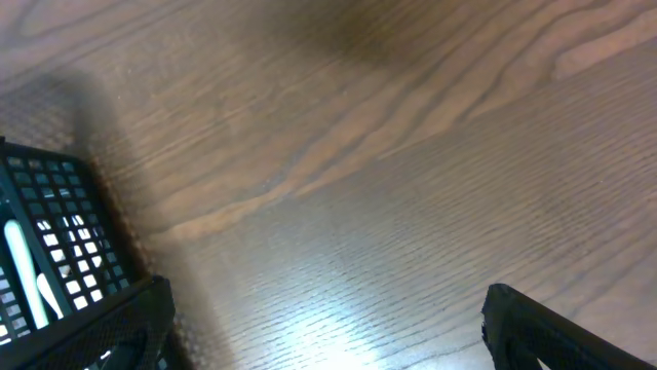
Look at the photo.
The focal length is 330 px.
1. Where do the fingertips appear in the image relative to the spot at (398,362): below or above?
above
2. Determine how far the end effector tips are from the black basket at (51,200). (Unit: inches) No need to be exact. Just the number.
10
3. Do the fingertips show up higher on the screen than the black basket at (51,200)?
no
